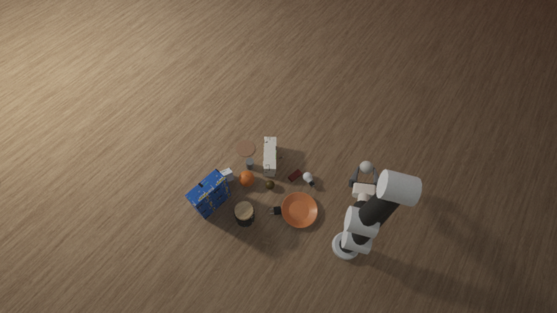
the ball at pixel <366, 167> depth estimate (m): 1.15
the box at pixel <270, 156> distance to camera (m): 1.27
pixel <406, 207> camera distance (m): 1.30
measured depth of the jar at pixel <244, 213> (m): 1.11
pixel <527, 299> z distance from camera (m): 1.16
